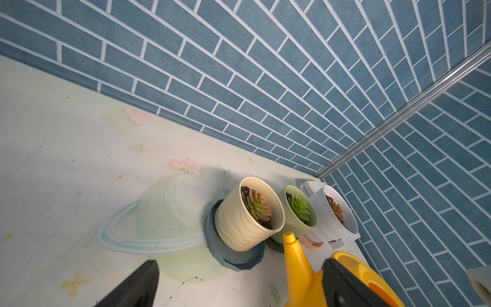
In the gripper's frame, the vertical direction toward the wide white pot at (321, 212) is down.
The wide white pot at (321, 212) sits 38 centimetres from the gripper's fingertips.
